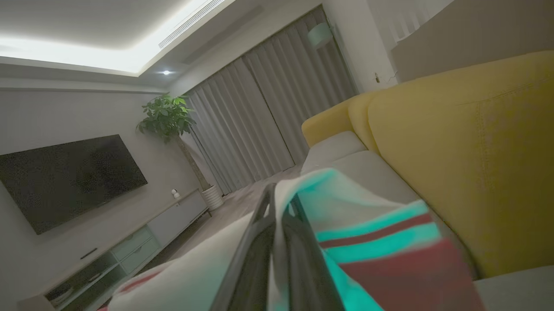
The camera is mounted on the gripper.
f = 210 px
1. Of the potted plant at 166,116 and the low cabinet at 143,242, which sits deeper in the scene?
the potted plant
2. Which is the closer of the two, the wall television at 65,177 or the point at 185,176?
the wall television at 65,177
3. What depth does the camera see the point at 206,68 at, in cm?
approximately 369.6 centimeters
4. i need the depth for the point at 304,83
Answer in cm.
approximately 349.8 centimeters
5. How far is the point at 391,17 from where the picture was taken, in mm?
approximately 1381 millimeters
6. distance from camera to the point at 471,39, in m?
approximately 0.684 meters
